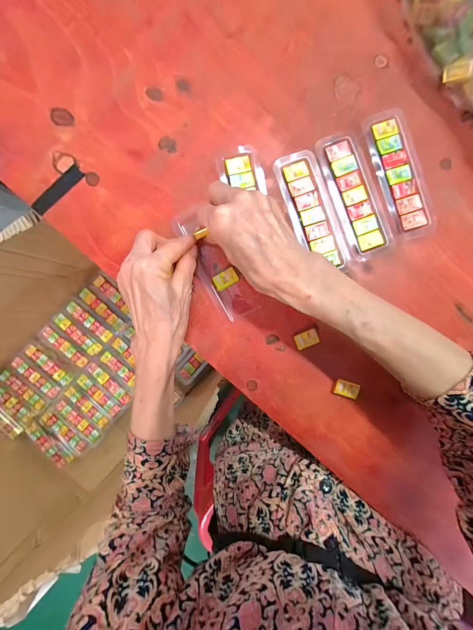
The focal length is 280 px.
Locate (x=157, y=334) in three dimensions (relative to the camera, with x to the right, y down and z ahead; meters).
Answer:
(-0.072, 0.018, 0.253)

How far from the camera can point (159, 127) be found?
310 millimetres

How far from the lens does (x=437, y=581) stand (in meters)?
0.30

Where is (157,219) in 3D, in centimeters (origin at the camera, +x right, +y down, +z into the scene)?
(-8.8, -10.7, 31.1)

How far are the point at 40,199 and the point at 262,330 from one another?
0.29 m

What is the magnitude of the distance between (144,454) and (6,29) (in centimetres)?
49.2

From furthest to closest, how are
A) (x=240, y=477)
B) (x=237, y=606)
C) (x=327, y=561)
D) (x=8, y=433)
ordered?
1. (x=8, y=433)
2. (x=240, y=477)
3. (x=327, y=561)
4. (x=237, y=606)

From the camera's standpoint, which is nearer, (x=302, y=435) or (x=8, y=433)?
(x=302, y=435)

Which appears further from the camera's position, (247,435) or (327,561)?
(247,435)

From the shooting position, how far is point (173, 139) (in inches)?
12.17

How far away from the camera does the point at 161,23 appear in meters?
0.31

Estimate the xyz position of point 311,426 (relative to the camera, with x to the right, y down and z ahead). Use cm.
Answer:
(8.5, 12.6, 31.4)

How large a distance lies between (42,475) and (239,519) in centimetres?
61.7

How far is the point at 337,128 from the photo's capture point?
12.04 inches

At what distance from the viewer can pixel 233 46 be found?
1.008 feet

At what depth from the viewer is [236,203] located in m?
0.21

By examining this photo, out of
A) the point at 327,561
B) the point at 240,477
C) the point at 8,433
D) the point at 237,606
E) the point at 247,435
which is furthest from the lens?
the point at 8,433

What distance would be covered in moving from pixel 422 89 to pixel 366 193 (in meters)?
0.13

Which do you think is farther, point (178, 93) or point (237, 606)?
point (178, 93)

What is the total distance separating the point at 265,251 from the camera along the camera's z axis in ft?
0.74

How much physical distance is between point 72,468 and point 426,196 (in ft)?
2.98

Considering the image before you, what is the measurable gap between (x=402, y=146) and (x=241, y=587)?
17.90 inches

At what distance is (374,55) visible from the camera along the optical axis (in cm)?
30.5
